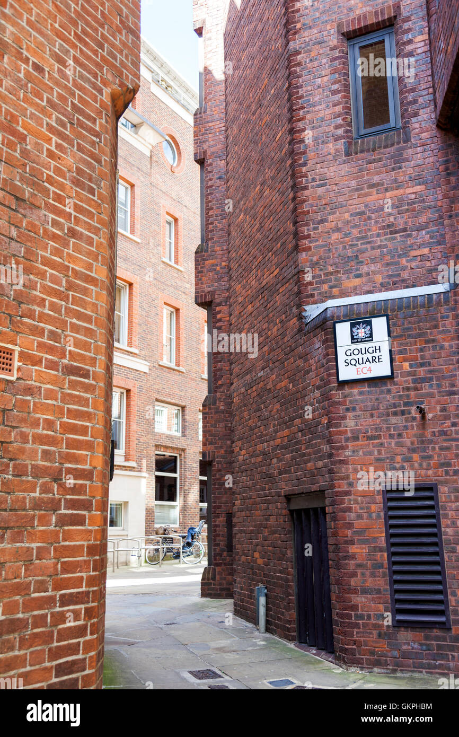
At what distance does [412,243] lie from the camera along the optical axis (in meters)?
7.23

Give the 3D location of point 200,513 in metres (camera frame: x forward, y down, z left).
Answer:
(24.19, 5.53, 1.12)

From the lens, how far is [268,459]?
8992 millimetres

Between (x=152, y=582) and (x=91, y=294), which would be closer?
(x=91, y=294)

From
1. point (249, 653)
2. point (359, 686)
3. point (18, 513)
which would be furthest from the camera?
point (249, 653)

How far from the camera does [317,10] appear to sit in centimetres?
841

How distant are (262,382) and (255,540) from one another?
92.5 inches

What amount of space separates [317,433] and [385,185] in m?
3.04

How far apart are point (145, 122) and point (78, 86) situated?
59.9 ft

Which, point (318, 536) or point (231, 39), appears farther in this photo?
point (231, 39)

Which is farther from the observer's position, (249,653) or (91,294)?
(249,653)

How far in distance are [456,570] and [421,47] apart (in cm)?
598

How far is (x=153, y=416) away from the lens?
21.6 meters

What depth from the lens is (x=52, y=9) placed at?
403 cm

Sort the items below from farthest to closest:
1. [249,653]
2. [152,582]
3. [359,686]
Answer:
[152,582], [249,653], [359,686]

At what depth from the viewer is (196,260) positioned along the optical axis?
13.8 m

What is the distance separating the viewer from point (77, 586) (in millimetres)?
3598

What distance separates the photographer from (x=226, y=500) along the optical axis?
12.6m

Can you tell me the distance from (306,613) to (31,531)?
525cm

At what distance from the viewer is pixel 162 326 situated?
75.6 ft

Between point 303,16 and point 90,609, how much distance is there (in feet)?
26.2

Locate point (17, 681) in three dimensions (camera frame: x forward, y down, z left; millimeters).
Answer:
(3182, 1570, 1065)

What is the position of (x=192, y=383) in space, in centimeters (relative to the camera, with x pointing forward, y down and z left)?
(2409, 55, 140)
